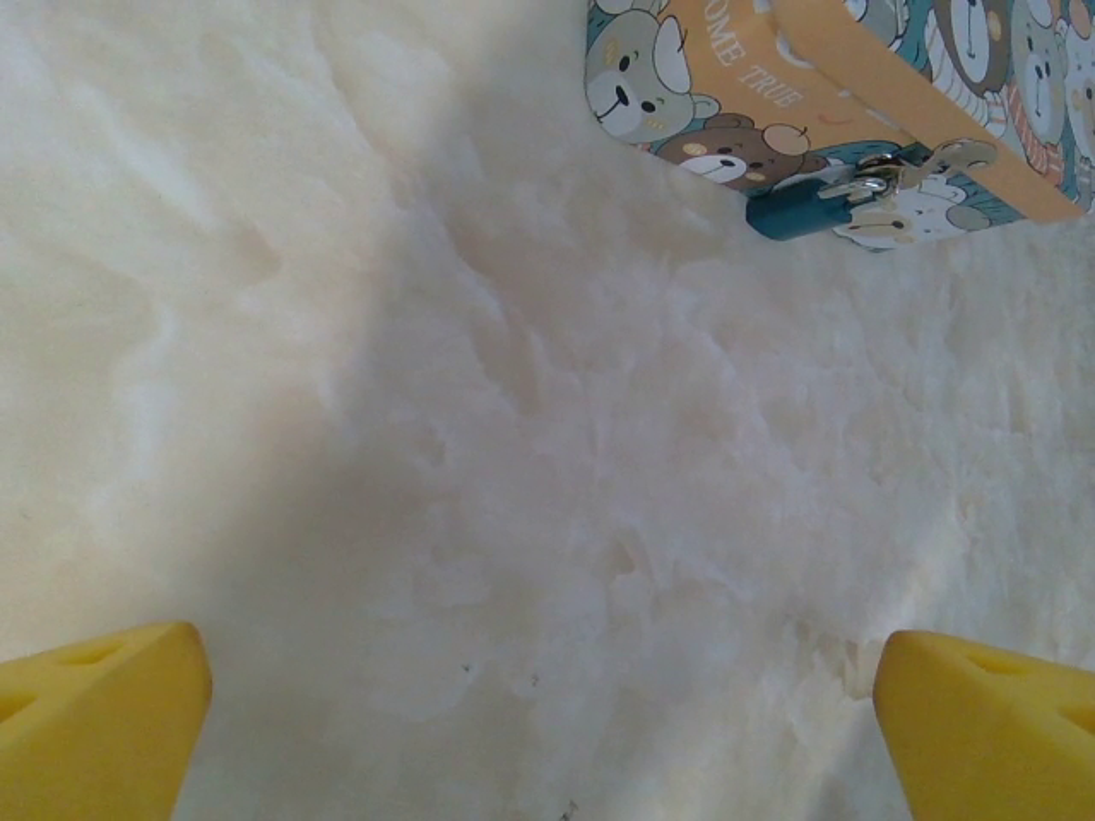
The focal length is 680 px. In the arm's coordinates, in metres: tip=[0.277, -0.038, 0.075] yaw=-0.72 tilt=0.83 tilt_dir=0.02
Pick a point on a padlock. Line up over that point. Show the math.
Padlock: at (798, 209)
Spot straight below the gripper: (354, 591)
Error right in the picture ~ 0.138 m
Error up in the picture ~ 0.109 m
Picture right, in the arm's axes = (cos(yaw), sin(yaw)) = (cos(-0.72), sin(-0.72)) = (0.752, -0.659)
Picture up, in the arm's axes = (-sin(yaw), cos(yaw)) = (0.659, 0.752)
Move = error right * picture right + error up * picture up = 0.138 * (0.752, -0.659) + 0.109 * (0.659, 0.752) = (0.176, -0.009) m
Target = tip + move = (0.277, -0.038) + (0.176, -0.009) = (0.453, -0.047) m
Distance to move = sqrt(0.176**2 + (-0.009)**2) = 0.176 m
Lined up already (within 0.02 m)? 0.176 >= 0.02, so no
